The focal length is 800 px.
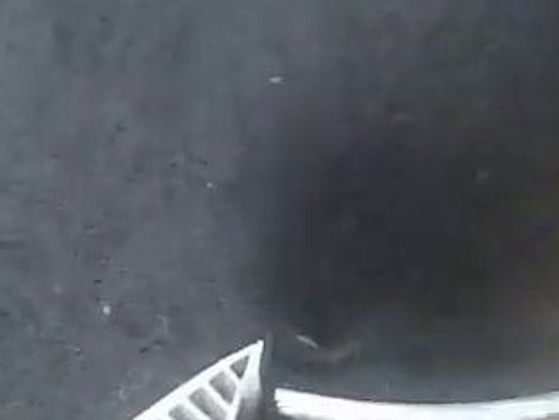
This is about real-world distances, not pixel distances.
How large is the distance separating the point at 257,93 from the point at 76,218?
0.139 ft

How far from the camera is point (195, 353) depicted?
16.2 cm

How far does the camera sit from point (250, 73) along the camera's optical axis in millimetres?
137

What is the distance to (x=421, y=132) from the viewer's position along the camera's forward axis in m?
0.14

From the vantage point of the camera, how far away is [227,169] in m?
0.14

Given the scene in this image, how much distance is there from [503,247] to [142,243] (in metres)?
0.07

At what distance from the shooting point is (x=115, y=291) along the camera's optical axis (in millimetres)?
159

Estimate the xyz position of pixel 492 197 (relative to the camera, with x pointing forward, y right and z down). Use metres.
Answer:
(0.141, 0.038, -0.002)

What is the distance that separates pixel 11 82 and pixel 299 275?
0.06 meters

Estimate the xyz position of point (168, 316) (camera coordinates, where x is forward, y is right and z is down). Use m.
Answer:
(0.160, -0.022, 0.021)

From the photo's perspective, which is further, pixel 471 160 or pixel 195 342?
pixel 195 342

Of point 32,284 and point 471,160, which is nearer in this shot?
point 471,160

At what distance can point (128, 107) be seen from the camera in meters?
0.14

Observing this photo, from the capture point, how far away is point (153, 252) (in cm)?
15.4

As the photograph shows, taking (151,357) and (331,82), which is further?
(151,357)

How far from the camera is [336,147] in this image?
0.14m

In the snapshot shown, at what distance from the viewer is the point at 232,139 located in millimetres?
142

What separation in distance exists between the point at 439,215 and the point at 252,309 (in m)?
0.04

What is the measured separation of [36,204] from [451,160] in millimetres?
76

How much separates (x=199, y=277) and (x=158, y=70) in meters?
0.04

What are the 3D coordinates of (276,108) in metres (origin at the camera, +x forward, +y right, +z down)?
(0.139, 0.000, -0.017)
